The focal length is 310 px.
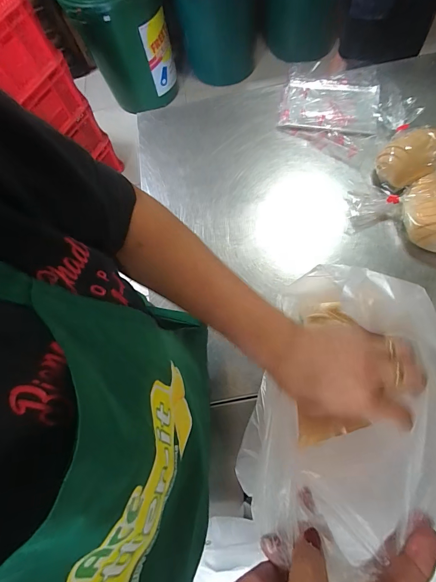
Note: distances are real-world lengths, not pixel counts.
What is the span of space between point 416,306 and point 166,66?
170.1 cm

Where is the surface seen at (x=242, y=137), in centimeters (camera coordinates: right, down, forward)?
(5.1, -31.4, 60.7)

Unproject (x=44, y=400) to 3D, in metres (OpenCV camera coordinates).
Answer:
(-0.079, 0.049, 0.150)

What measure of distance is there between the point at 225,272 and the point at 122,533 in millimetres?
196

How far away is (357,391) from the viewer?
0.843 feet

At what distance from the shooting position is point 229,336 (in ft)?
0.942

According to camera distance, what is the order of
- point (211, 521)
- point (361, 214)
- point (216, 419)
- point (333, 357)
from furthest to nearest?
point (361, 214) > point (216, 419) > point (211, 521) > point (333, 357)

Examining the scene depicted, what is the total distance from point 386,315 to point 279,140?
0.452 m

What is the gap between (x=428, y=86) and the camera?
599 millimetres

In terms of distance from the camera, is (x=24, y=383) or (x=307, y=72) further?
(x=307, y=72)

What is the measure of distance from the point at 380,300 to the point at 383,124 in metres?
0.476

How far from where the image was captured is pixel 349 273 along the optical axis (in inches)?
11.31

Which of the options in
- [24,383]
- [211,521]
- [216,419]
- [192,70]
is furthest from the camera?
[192,70]

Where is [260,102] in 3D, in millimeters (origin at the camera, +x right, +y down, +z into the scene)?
(90, -403, 626)

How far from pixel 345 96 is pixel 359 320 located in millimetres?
535

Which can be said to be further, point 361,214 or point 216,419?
point 361,214

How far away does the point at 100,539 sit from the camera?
0.150 meters

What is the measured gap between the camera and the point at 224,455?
1.373ft

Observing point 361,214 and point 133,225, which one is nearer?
point 133,225

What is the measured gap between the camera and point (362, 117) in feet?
1.900

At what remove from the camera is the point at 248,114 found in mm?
617

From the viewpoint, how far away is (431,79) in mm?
610

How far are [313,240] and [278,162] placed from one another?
0.181 m
